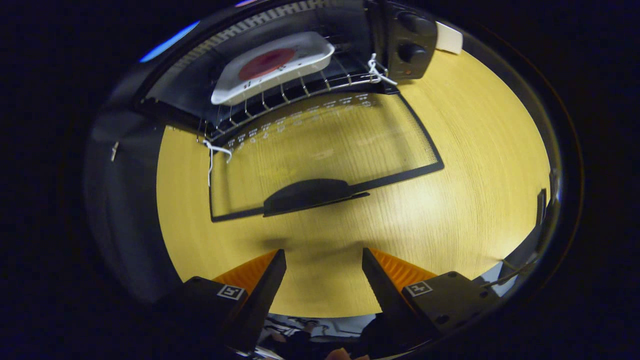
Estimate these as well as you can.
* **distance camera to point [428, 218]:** 6 inches.
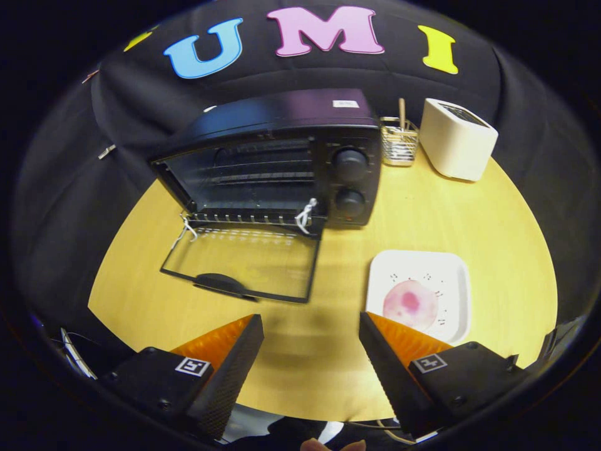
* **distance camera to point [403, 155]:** 15 inches.
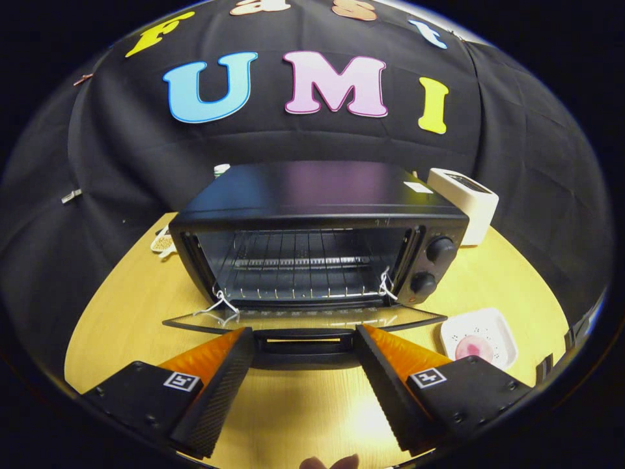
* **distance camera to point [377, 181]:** 11 inches.
